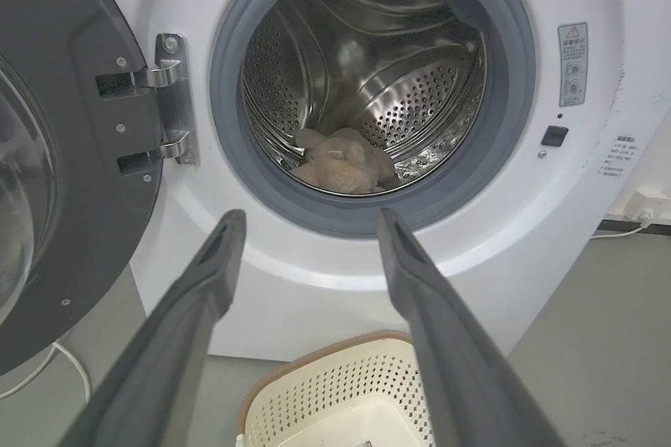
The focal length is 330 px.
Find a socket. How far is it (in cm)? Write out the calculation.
Position in the image: (648, 199)
Edge pixels: (637, 220), (654, 190)
Size in the image = sqrt((654 - 637)^2 + (220 - 190)^2) = 34 px
Real size: about 10.5 cm
Distance = focal length * real size / size in the image = 330 * 10.5 / 34 = 101.9 cm
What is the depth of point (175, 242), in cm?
43.5
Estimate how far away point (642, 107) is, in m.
0.308
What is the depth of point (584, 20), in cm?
28.7
